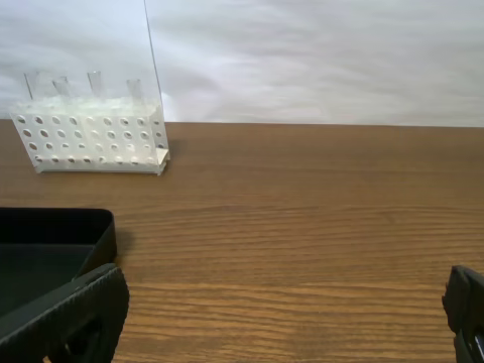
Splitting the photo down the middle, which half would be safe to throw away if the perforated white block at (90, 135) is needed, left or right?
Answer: right
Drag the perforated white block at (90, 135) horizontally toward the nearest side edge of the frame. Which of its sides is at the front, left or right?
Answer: left
